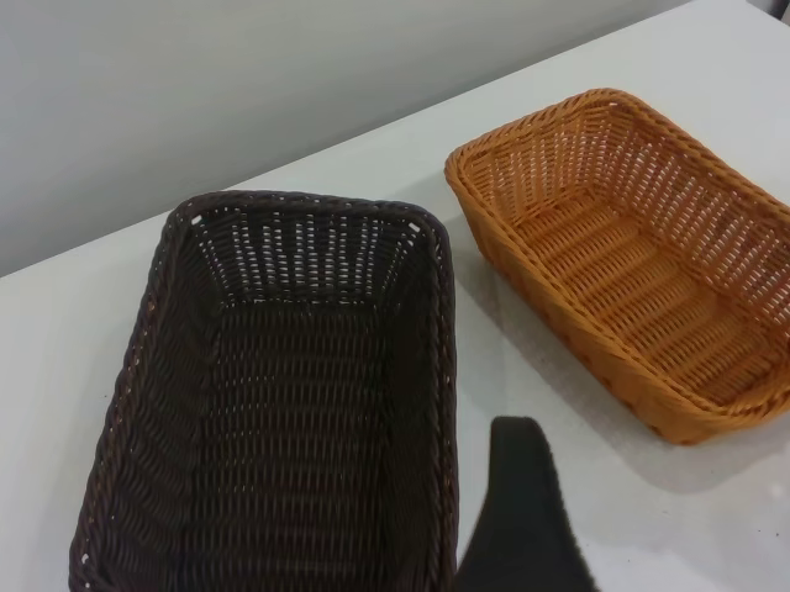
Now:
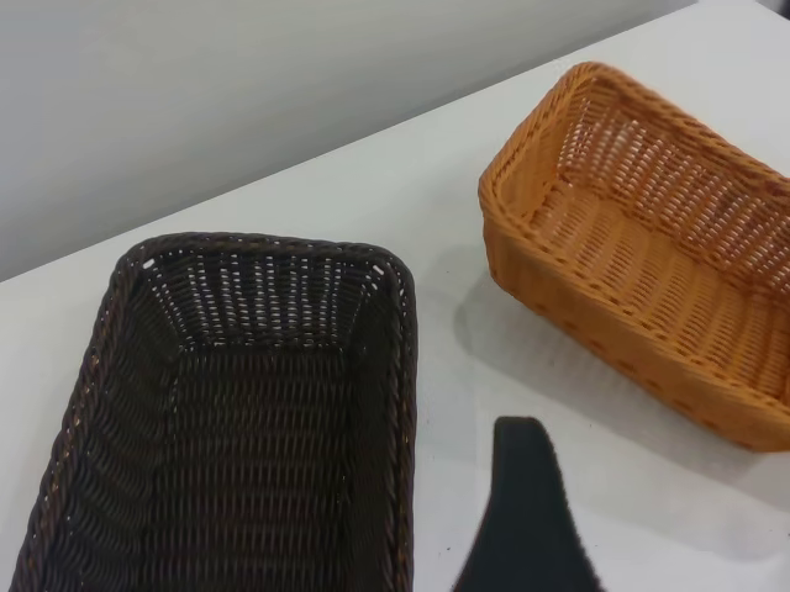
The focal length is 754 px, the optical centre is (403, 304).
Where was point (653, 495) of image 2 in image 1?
[645, 495]
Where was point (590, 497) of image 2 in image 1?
[582, 497]
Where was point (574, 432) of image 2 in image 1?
[566, 432]
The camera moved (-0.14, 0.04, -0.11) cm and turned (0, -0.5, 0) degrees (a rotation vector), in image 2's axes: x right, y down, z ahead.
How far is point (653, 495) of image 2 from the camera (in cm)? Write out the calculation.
In image 1: (645, 495)
Lens distortion: small
Without the rotation = (645, 495) rotated by (0, 0.5, 0) degrees = (652, 496)
Disparity in x = 652 - 653 = -1 px, too small to triangulate
Estimated depth ≈ 52.9 cm
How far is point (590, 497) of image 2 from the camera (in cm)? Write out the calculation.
In image 1: (582, 497)
Lens distortion: small
Without the rotation = (582, 497) rotated by (0, 0.5, 0) degrees = (589, 497)
Disparity in x = 589 - 590 = -1 px, too small to triangulate
Estimated depth ≈ 52.7 cm
